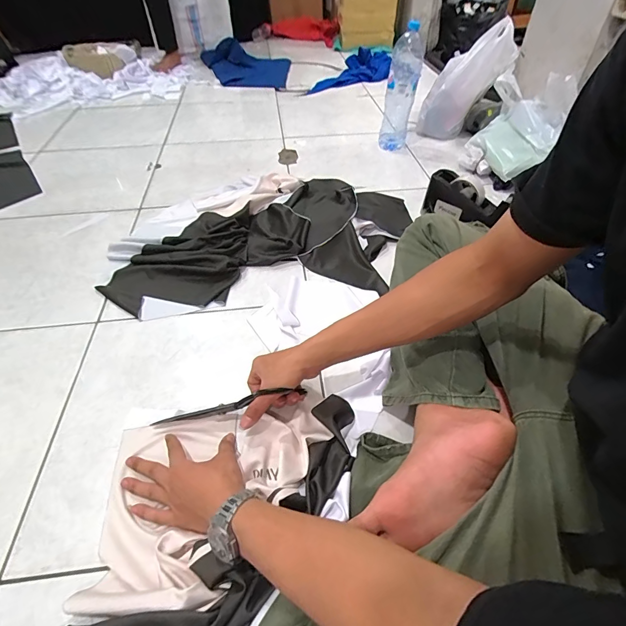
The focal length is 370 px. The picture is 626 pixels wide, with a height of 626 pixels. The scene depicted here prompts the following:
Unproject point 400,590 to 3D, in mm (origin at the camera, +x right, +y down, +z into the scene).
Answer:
(59, 188, 248)

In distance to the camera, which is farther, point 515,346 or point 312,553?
point 515,346

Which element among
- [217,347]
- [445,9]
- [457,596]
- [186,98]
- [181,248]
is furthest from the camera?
[445,9]

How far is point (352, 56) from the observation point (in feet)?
5.73

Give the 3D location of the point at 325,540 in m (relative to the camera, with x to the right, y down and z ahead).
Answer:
(0.010, 0.192, 0.309)

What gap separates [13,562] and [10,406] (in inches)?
9.19

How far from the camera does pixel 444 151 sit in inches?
44.84

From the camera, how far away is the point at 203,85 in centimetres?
157.1

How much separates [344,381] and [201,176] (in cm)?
78.3

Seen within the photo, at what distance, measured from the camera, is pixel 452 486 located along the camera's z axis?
14.42 inches

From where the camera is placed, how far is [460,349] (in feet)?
1.60

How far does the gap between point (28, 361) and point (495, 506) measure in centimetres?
71.6

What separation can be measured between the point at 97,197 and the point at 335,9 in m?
1.95

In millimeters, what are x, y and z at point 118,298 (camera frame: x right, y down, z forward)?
(-377, -29, 710)

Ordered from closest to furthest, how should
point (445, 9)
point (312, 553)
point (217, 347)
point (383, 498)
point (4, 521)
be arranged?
point (312, 553) < point (383, 498) < point (4, 521) < point (217, 347) < point (445, 9)

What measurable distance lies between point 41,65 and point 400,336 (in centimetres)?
211.1

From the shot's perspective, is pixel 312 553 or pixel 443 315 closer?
pixel 312 553

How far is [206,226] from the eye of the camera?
818 mm

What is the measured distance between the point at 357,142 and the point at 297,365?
960 millimetres

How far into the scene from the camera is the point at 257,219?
2.715 ft

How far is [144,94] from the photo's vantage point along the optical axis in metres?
1.54

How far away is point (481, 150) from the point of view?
102.1cm
